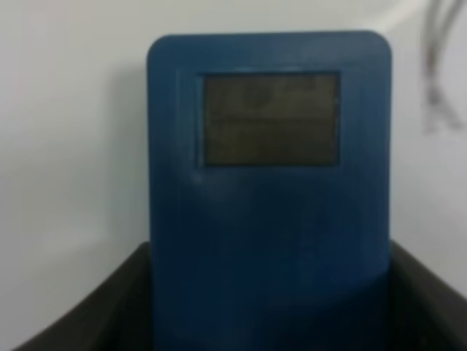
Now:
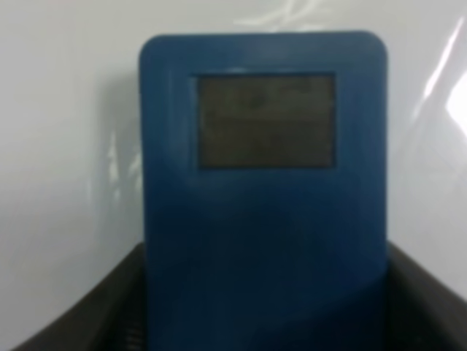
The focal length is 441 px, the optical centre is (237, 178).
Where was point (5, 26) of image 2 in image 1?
out of view
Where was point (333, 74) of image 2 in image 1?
moved
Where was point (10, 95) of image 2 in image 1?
out of view
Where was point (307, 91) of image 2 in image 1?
moved
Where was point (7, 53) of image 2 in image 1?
out of view
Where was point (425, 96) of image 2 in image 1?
out of view
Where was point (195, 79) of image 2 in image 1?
moved
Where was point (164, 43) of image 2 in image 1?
moved
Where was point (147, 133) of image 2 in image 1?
moved
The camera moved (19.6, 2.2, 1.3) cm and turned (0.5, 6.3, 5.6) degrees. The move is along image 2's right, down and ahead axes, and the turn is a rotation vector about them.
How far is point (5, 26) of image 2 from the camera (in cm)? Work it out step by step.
In image 1: out of view, so can't triangulate
Estimated depth ≈ 14.2 cm
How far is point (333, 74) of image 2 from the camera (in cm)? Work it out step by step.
In image 1: it moved, so can't triangulate
Estimated depth ≈ 9.2 cm
